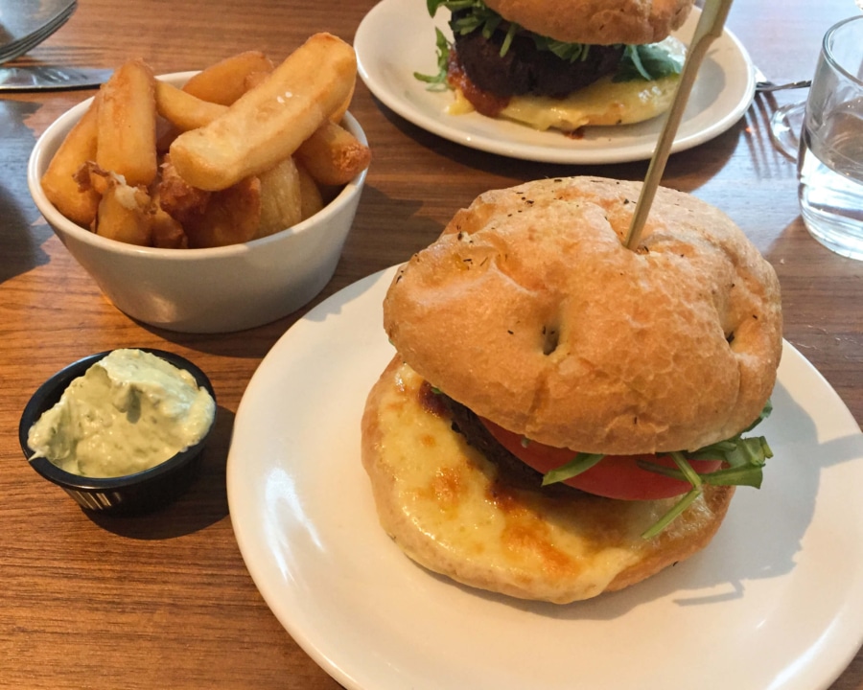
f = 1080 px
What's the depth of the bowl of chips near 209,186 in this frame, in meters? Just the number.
0.332
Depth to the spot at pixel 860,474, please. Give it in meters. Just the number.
0.338
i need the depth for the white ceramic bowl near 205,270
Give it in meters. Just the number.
0.357
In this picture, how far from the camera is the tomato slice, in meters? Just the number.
0.306
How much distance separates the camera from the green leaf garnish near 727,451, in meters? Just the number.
0.313
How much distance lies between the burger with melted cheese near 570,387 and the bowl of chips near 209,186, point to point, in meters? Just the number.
0.130
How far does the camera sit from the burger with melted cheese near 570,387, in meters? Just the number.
0.287
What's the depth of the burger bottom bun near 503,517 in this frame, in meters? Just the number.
0.319
